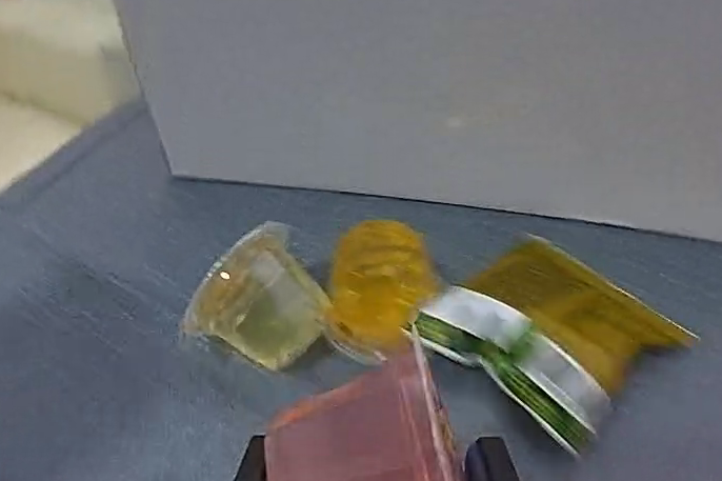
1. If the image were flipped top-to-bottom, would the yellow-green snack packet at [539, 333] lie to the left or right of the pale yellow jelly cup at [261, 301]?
right
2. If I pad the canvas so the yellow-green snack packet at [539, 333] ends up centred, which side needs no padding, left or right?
left
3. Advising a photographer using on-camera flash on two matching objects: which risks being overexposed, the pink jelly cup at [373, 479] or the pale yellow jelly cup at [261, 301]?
the pink jelly cup
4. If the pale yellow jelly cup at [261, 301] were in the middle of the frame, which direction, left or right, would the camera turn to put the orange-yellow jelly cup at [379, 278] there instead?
right
